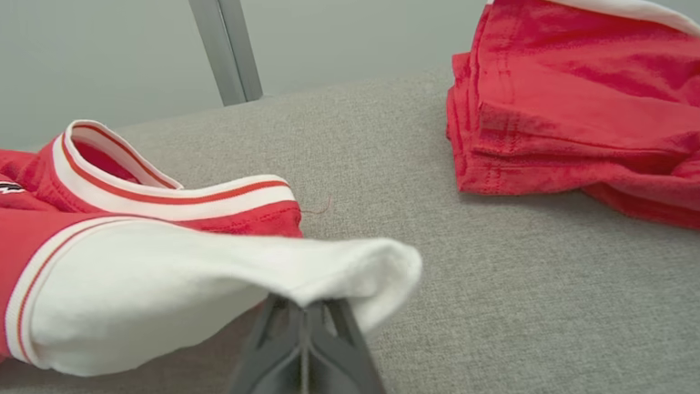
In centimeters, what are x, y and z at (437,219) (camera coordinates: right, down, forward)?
(4.4, 1.2, 23.5)

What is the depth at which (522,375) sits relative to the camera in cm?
16.8

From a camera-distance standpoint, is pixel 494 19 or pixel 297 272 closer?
pixel 297 272

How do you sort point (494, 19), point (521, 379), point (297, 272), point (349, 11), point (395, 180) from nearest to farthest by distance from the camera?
point (297, 272) → point (521, 379) → point (395, 180) → point (494, 19) → point (349, 11)

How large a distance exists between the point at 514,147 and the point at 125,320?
0.187 m

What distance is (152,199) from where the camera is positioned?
0.191m

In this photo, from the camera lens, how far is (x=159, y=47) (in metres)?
0.659

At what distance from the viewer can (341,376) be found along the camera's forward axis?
6.9cm

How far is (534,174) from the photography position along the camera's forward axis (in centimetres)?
22.7

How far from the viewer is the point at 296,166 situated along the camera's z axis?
29.1cm

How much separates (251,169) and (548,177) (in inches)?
6.75

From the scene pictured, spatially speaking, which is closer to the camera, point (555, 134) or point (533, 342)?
point (533, 342)

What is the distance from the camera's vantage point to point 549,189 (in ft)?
0.738

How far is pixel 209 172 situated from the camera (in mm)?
298

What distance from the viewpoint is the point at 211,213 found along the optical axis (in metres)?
0.189

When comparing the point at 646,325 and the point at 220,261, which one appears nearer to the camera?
the point at 220,261

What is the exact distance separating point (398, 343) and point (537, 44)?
0.211m

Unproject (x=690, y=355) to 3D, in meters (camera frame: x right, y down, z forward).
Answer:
(0.123, 0.058, 0.170)

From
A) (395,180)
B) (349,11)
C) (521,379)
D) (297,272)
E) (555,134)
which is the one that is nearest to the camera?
(297,272)

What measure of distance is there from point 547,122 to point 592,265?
67mm

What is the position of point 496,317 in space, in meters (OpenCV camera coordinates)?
(0.059, 0.049, 0.188)

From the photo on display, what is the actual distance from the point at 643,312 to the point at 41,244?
0.736 feet

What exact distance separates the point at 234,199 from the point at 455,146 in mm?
127
